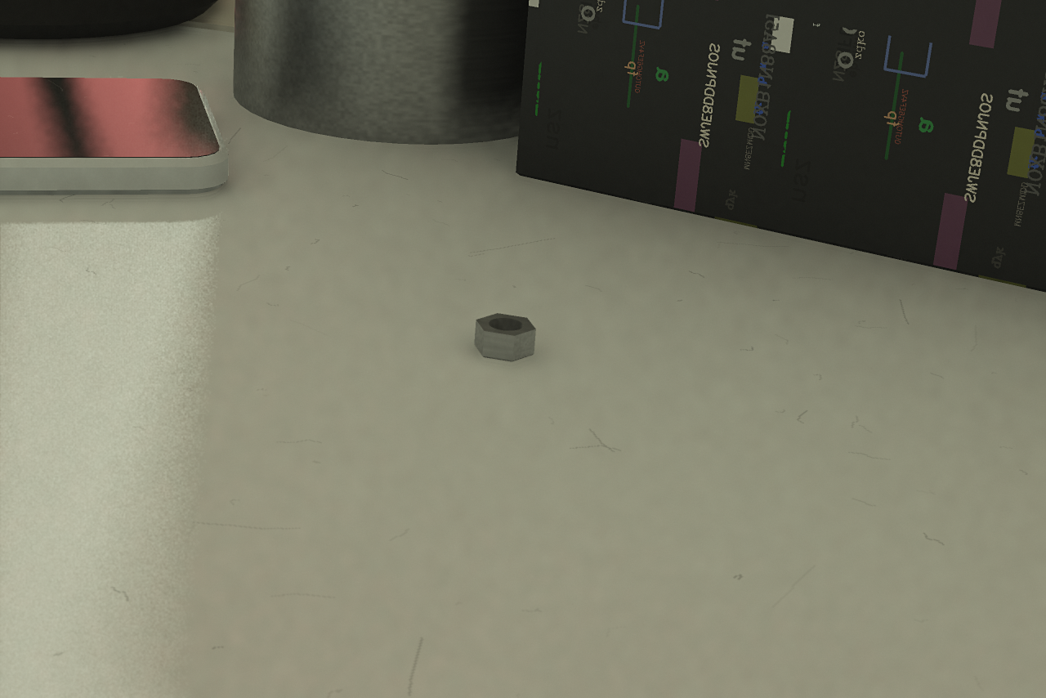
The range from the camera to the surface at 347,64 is 462 millimetres.
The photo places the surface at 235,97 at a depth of 494 millimetres.
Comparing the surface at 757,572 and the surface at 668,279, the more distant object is the surface at 668,279.
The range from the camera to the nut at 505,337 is 343 millimetres.
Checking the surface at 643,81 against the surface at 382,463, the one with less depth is the surface at 382,463.
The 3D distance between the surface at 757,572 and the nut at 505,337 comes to 82 millimetres.
